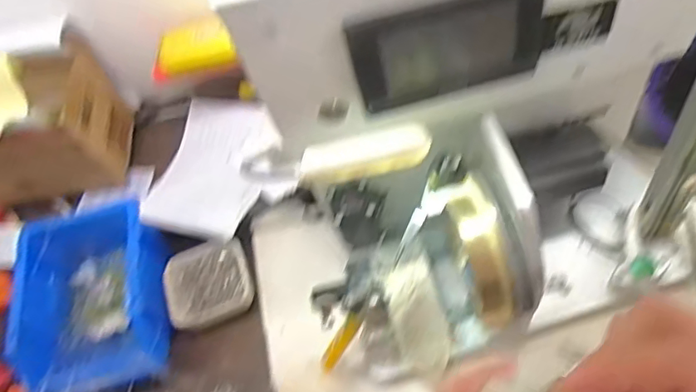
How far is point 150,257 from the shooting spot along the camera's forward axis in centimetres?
60.4

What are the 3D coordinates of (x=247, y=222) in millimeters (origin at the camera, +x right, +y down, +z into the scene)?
(-107, 31, 643)

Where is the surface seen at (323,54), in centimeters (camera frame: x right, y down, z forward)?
(-1.3, -9.2, 37.3)

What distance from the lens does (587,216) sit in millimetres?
557

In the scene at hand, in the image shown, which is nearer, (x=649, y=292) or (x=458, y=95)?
(x=458, y=95)

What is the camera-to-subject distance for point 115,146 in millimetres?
724

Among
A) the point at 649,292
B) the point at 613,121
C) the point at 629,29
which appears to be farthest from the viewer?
the point at 613,121

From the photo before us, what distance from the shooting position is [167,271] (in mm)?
621

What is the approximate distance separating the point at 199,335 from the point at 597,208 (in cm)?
44.3

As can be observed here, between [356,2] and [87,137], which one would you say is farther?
[87,137]

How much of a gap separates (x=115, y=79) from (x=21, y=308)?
0.995 ft

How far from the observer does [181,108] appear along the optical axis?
30.82 inches

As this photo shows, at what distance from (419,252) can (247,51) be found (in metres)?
0.275

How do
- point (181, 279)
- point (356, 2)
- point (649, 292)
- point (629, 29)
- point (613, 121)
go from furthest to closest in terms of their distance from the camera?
point (181, 279) → point (613, 121) → point (649, 292) → point (629, 29) → point (356, 2)

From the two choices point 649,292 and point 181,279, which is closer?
point 649,292

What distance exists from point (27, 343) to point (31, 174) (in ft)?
0.651

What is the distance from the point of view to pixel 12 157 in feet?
2.102

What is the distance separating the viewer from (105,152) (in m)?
0.700

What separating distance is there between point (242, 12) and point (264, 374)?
36.1cm

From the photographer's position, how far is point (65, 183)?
71.2 cm

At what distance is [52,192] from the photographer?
718 millimetres

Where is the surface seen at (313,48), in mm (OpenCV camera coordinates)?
(-19, -94, 368)

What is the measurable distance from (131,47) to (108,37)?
3.3 cm
